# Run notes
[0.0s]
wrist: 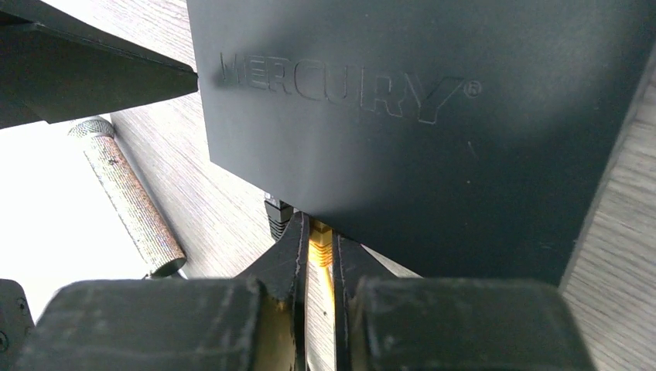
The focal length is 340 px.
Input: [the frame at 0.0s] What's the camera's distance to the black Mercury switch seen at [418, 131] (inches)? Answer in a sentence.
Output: Relative to the camera, the black Mercury switch seen at [418, 131] sits at a depth of 3.2 inches.
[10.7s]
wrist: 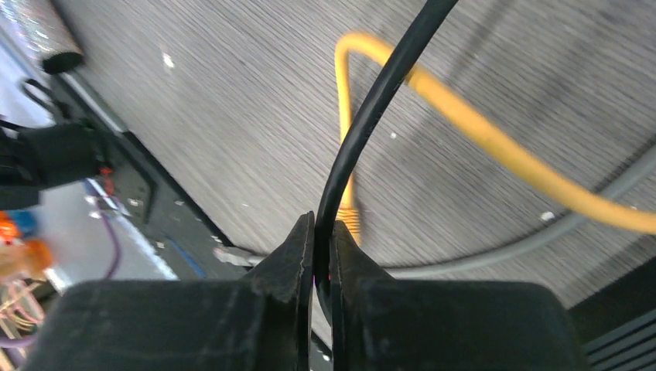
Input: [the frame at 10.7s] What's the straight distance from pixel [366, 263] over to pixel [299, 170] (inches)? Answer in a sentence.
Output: The vector from pixel [366, 263] to pixel [299, 170] has a length of 5.4 inches.
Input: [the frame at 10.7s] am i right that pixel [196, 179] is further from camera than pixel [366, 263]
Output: yes
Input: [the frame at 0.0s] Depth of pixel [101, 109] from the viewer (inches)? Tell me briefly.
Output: From the lens, pixel [101, 109] is about 5.3 inches away.
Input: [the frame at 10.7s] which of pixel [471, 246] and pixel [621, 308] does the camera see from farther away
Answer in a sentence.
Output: Between pixel [471, 246] and pixel [621, 308], the object deeper in the scene is pixel [471, 246].
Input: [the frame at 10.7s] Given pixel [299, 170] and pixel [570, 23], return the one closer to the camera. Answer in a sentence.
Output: Comparing pixel [299, 170] with pixel [570, 23], the nearer to the camera is pixel [570, 23].
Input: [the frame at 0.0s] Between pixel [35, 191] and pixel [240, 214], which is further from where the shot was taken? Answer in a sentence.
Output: Of pixel [240, 214] and pixel [35, 191], the more remote from the camera is pixel [35, 191].
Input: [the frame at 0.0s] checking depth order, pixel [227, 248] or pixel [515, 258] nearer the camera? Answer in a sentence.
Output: Weighing pixel [227, 248] against pixel [515, 258] for camera distance, the nearer is pixel [515, 258].
